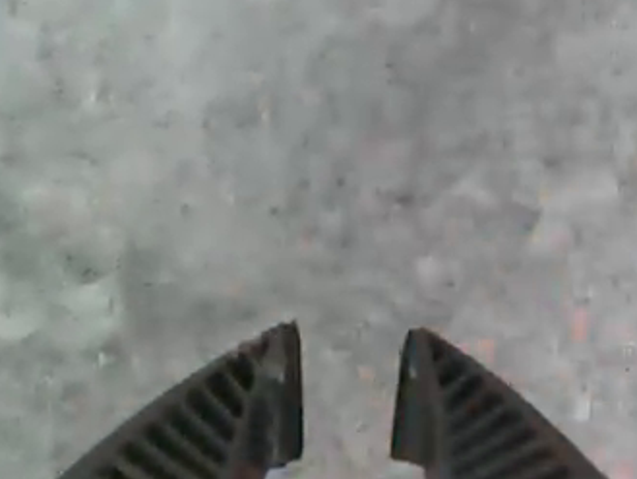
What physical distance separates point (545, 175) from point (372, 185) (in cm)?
5.3

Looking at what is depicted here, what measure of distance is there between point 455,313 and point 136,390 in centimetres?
9.2

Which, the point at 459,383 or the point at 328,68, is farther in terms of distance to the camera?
the point at 328,68

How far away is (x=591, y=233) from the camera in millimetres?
264

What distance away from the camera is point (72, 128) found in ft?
0.776

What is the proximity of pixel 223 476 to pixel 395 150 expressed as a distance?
16.5 cm

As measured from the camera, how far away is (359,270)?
9.88 inches

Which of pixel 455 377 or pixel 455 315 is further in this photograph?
pixel 455 315

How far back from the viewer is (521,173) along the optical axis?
26.0cm

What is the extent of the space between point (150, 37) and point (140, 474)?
0.166 meters

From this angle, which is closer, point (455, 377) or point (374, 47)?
point (455, 377)

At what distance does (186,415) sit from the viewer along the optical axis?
107mm

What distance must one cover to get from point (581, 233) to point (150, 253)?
12.7 cm

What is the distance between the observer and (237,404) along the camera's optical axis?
0.114 m

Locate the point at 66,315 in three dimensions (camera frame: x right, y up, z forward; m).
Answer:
(-0.067, -0.020, 0.236)

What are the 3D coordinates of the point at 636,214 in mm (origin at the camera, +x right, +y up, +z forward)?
(97, 8, 266)

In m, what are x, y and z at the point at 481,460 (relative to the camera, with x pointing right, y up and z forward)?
(0.019, -0.026, 0.102)

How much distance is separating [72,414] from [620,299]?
0.161 m

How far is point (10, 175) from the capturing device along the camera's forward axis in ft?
0.767

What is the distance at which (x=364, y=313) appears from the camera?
25.1 cm

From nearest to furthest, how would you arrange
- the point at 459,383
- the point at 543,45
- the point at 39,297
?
the point at 459,383 < the point at 39,297 < the point at 543,45

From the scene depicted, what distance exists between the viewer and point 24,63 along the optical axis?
234 mm

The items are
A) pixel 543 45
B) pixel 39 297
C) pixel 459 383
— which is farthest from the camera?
pixel 543 45
